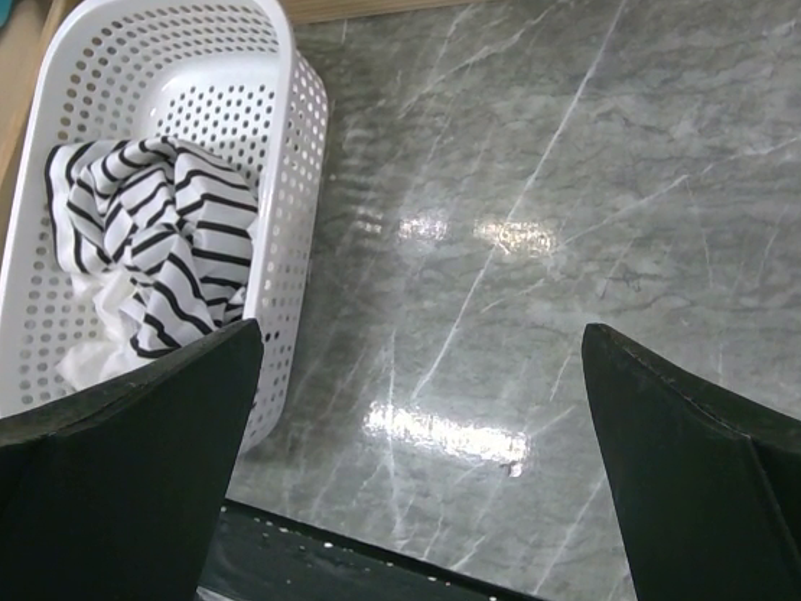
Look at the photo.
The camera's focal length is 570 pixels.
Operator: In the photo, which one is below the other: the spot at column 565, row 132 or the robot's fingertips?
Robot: the robot's fingertips
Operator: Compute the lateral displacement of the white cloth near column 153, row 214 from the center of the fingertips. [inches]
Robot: 7.5 inches to the left
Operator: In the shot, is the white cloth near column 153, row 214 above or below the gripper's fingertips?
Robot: above
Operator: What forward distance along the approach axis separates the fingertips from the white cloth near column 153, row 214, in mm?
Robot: 191 millimeters
